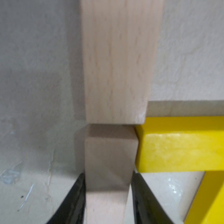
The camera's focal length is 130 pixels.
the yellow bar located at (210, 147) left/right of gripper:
Right.
